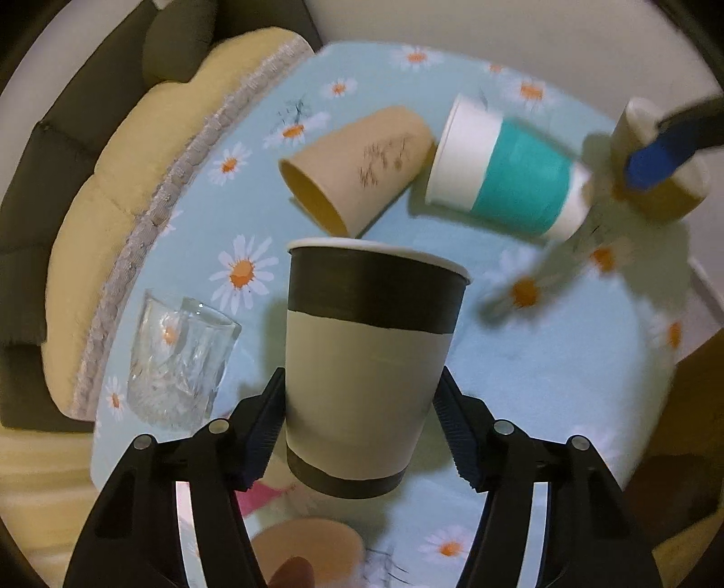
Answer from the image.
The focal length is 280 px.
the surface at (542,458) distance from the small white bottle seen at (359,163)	small white bottle not visible
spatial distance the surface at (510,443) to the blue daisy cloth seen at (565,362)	11.4 cm
